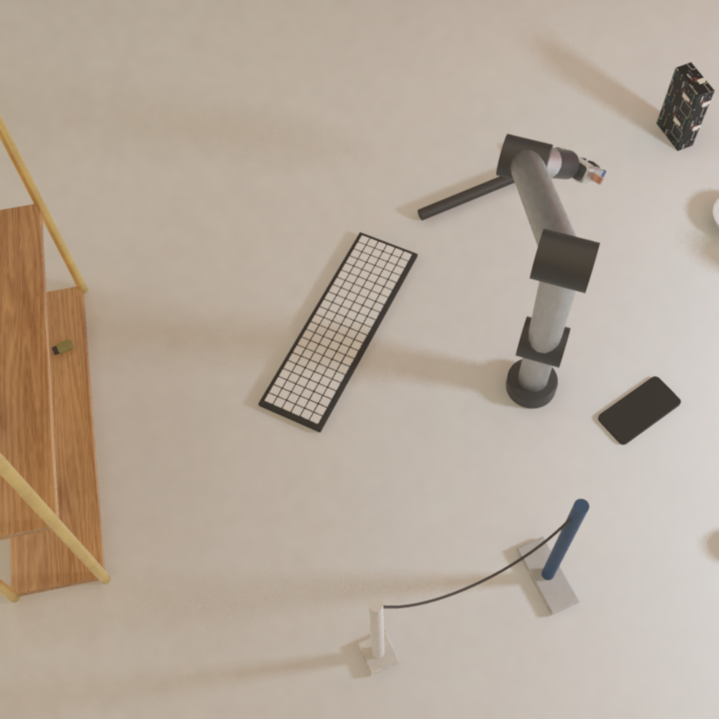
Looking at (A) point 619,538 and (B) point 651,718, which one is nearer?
(B) point 651,718

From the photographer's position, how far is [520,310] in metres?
1.905

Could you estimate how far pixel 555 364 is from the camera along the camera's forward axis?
165.6 cm

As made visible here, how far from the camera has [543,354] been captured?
1645mm

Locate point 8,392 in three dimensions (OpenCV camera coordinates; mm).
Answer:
(-554, 53, 1530)

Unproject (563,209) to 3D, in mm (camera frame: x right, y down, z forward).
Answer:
(296, -218, 1408)

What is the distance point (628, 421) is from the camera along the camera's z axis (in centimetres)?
177.5

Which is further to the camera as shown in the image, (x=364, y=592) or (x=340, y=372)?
(x=340, y=372)

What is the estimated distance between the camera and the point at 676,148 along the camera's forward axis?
2086mm

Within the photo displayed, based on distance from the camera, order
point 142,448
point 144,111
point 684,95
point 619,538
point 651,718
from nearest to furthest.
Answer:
point 651,718 → point 619,538 → point 142,448 → point 684,95 → point 144,111

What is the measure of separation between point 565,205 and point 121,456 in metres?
1.032

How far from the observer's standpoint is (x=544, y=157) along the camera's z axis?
1.577 m

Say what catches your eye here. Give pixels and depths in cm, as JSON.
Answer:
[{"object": "box", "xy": [684, 106], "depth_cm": 199.9}, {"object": "keyboard", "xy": [338, 332], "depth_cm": 187.6}]

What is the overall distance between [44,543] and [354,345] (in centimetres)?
66.3

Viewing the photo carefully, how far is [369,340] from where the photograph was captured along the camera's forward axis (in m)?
1.868

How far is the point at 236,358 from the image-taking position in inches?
73.69

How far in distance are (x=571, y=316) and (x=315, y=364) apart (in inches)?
20.06

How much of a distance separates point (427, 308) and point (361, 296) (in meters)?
0.133
